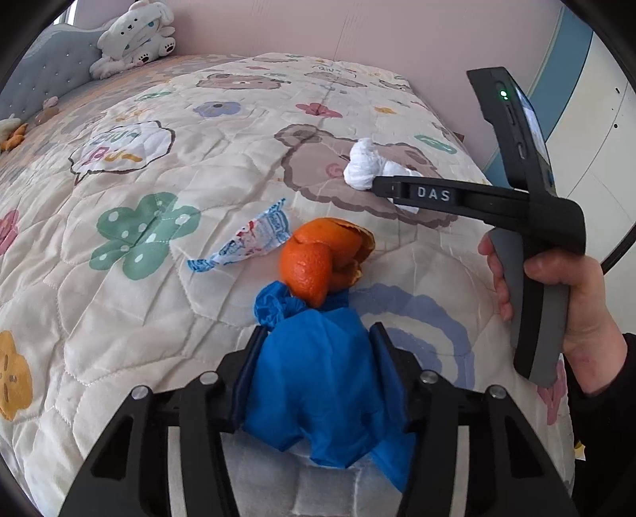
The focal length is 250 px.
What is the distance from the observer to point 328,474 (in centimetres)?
7.9

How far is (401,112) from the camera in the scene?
0.50 metres

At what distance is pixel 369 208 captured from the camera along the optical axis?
0.670 ft

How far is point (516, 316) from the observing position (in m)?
0.13

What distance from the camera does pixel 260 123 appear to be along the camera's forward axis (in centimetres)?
28.0

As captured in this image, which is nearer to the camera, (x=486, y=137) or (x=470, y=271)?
(x=470, y=271)

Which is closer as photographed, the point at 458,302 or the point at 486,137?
the point at 458,302

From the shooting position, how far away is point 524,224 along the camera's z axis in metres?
0.09

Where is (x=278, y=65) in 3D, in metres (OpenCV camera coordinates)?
(-0.162, -0.832, 0.724)

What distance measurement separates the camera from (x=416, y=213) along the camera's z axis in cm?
22.1

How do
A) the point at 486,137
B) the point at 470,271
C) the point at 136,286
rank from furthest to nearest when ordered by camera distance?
the point at 486,137, the point at 470,271, the point at 136,286

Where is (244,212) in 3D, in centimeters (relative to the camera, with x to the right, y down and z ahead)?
(-5.5, -4.3, 17.2)

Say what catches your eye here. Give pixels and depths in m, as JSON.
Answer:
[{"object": "blue glove", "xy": [318, 382], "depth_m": 0.081}]

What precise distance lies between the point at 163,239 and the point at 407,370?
6.41 inches

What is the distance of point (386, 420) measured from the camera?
0.08 m

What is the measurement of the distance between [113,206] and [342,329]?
206mm

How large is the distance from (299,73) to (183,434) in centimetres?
94.7

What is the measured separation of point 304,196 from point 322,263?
9.4 cm
